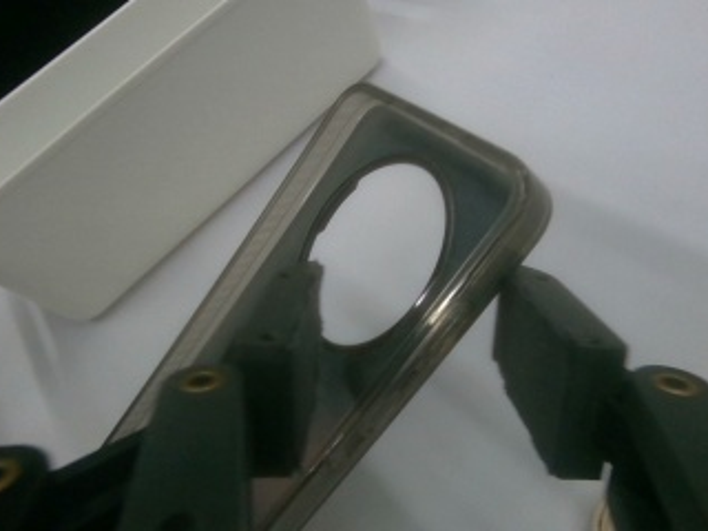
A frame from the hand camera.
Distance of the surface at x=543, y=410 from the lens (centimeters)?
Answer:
7.8 centimeters
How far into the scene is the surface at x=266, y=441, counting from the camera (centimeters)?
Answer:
7.4 centimeters
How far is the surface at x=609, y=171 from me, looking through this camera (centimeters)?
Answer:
21.6 centimeters
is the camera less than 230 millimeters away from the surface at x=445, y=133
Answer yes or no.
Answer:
Yes
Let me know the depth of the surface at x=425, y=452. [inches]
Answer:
7.1 inches
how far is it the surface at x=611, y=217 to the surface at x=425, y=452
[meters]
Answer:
0.125 meters
